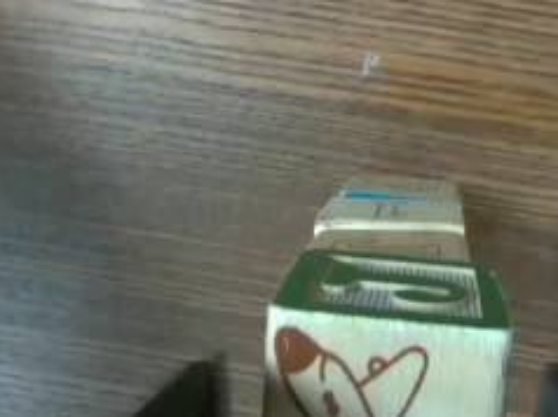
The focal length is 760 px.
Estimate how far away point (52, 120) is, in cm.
21.7
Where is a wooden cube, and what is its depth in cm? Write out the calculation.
Location: (392, 336)
Edges: (265, 394), (502, 405)
Span in pixels = √((502 − 265)² + (405 − 394)²) = 237 px
Actual span ≈ 2.9 cm
Depth = focal length × actual span ÷ span in pixels = 760 × 2.9 ÷ 237 = 9.3 cm
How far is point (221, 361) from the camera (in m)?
0.22
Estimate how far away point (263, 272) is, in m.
0.22
